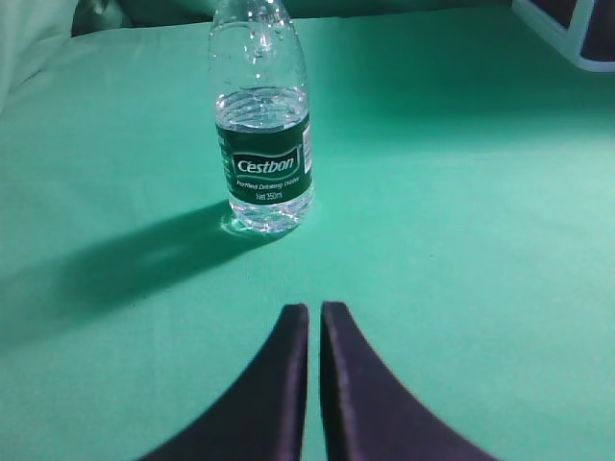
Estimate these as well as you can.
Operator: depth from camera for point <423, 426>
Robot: Roughly 7cm from the viewpoint.
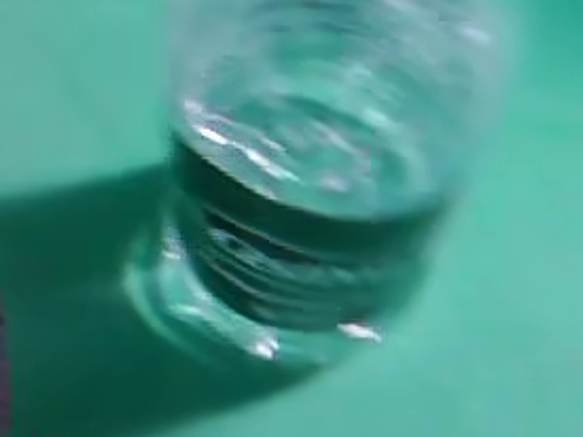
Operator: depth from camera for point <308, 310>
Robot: Roughly 21cm from the viewpoint.
